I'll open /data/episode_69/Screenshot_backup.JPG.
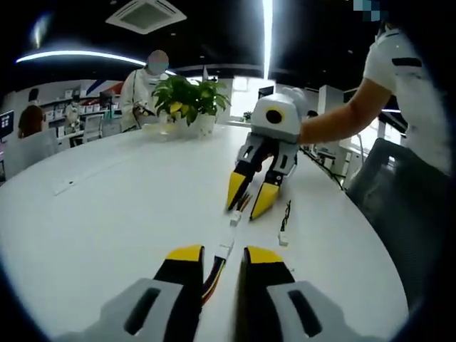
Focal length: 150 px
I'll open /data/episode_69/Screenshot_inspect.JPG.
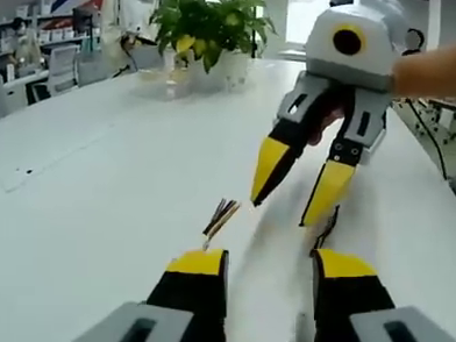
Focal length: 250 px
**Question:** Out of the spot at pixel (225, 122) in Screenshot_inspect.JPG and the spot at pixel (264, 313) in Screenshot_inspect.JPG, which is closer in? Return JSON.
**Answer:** {"value": "spot at pixel (264, 313) in Screenshot_inspect.JPG"}

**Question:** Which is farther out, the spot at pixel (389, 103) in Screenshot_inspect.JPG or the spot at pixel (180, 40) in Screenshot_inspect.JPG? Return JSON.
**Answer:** {"value": "spot at pixel (180, 40) in Screenshot_inspect.JPG"}

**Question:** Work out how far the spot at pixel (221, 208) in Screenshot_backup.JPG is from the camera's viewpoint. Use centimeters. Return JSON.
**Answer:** {"value_cm": 20.0}

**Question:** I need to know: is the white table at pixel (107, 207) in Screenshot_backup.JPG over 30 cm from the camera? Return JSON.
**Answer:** {"value": false}

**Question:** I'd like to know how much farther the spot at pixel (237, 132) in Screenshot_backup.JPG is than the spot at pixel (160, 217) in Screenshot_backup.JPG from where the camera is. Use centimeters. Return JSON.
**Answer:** {"value_cm": 90.3}

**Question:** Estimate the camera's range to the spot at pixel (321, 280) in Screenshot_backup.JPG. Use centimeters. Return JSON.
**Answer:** {"value_cm": 9.4}

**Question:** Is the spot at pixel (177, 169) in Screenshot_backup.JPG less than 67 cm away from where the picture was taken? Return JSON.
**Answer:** {"value": true}

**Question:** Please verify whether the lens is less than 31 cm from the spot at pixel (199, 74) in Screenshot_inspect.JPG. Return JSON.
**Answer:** {"value": false}

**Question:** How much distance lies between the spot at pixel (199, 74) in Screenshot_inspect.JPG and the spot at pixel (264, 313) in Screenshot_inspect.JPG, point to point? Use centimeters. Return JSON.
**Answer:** {"value_cm": 64.0}

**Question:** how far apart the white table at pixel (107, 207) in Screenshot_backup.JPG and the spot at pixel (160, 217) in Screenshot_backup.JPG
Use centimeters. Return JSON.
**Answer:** {"value_cm": 9.0}

